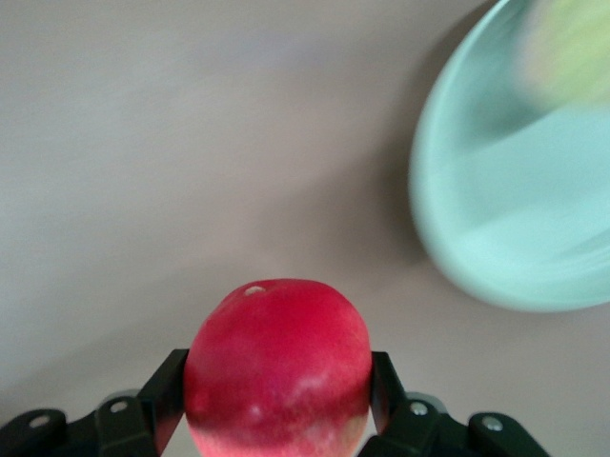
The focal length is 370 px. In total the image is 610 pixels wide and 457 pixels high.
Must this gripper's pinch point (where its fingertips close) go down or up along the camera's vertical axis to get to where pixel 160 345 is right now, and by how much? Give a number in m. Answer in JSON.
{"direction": "down", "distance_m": 0.039}

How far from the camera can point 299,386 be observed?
111 millimetres

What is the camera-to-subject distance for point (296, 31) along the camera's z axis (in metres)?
0.219

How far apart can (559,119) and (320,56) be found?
0.517 ft

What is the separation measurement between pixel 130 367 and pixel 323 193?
23.4 cm

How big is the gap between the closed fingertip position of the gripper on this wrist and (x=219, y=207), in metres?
0.136

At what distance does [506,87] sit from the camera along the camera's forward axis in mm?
224

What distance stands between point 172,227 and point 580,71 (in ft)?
0.847

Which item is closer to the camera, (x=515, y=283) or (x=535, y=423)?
(x=515, y=283)

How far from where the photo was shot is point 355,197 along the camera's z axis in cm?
26.0

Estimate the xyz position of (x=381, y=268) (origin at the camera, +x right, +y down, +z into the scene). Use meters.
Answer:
(0.057, 0.030, 0.282)

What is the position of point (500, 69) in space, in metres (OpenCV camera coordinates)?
(0.115, -0.096, 0.218)

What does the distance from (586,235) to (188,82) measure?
29.5 centimetres

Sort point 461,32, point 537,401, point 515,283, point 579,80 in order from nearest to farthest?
point 579,80 < point 461,32 < point 515,283 < point 537,401

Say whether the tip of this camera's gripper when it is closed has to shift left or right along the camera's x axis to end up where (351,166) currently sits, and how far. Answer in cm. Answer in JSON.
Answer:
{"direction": "right", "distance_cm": 4.1}

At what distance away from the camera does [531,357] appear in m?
0.312

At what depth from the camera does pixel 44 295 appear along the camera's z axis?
296mm

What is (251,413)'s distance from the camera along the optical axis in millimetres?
110

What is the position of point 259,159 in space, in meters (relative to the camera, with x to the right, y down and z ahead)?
(-0.032, -0.048, 0.250)

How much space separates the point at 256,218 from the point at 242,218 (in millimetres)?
10

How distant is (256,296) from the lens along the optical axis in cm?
13.2

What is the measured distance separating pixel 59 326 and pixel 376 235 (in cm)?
27.4

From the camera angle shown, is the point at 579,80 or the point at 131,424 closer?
the point at 131,424

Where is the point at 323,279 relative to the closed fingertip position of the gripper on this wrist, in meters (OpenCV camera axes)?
(0.023, -0.021, 0.123)

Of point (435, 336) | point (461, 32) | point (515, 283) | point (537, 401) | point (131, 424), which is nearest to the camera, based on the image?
point (131, 424)

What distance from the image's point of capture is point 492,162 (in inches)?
9.62
